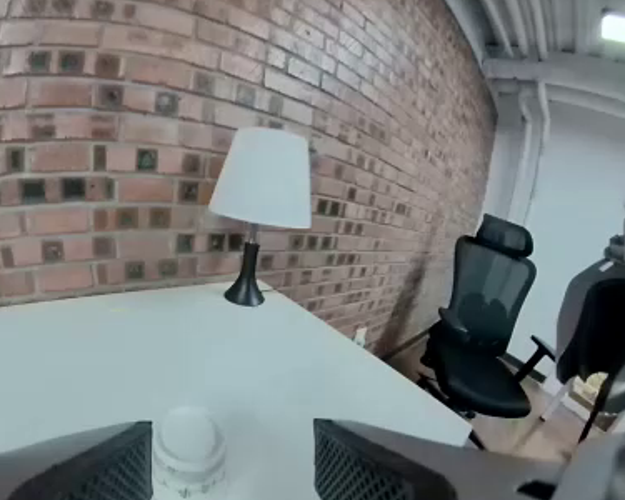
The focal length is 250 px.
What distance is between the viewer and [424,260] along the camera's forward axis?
173.2cm

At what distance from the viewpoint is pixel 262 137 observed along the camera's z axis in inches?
17.67

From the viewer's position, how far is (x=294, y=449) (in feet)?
0.731

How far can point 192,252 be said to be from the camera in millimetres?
559

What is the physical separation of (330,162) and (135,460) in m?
0.858

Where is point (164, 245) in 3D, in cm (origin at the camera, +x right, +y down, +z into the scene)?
(-32.7, -2.1, 50.3)

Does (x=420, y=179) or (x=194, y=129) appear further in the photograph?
(x=420, y=179)

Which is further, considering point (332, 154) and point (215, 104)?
point (332, 154)

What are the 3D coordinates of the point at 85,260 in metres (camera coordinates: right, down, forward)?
(-0.448, 0.000, 0.377)

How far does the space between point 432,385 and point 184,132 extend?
5.393ft

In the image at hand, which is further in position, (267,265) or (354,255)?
(354,255)

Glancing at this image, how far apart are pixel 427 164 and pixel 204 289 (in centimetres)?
129.5

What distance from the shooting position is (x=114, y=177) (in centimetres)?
39.5

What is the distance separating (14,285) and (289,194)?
578mm

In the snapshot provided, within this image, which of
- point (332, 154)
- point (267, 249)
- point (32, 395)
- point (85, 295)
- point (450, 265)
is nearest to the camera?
point (32, 395)

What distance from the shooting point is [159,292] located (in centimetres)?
49.3

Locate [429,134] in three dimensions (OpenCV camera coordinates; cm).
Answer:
(60.5, -59.2, 129.7)

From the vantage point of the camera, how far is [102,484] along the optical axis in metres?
0.032

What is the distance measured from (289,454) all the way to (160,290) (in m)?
0.456

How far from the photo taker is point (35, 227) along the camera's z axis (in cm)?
29.3

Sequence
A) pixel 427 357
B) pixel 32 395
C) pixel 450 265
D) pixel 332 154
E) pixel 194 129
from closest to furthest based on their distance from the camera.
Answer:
1. pixel 32 395
2. pixel 194 129
3. pixel 332 154
4. pixel 427 357
5. pixel 450 265

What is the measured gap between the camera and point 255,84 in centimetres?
57.6

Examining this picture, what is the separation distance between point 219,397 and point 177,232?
15.63 inches
